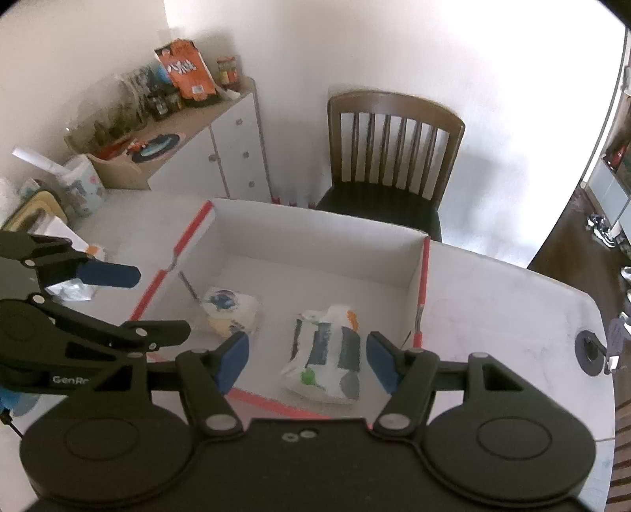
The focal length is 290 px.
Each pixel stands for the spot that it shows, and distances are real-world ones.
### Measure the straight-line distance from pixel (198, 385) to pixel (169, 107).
1027 mm

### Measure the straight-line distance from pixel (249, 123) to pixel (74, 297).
831 mm

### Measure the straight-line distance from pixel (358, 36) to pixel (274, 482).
1005 mm

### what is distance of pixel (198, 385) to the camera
71 mm

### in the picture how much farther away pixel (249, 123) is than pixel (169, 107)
161 mm

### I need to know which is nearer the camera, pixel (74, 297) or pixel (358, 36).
pixel (74, 297)

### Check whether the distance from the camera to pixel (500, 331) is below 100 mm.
nope

